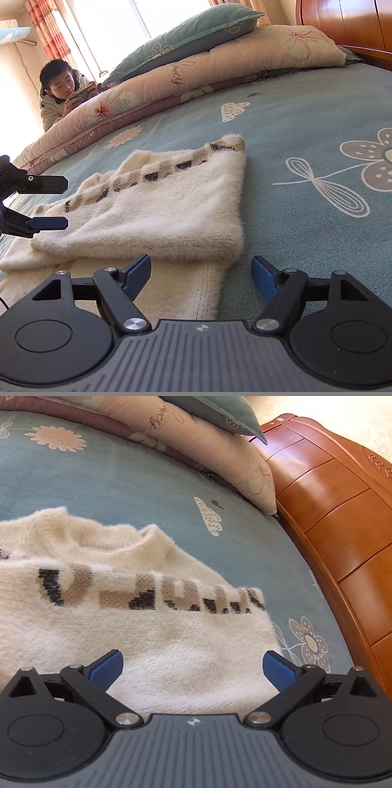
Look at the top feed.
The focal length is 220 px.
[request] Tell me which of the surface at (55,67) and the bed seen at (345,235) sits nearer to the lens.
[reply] The bed seen at (345,235)
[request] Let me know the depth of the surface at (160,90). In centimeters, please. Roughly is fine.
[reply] 71 centimeters
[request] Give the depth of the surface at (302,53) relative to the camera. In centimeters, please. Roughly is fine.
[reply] 55 centimeters
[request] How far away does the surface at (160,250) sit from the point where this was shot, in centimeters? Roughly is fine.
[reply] 18 centimeters
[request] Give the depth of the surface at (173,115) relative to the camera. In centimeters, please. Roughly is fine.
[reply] 65 centimeters
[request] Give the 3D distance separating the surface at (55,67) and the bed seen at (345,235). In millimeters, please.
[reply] 1393 millimeters
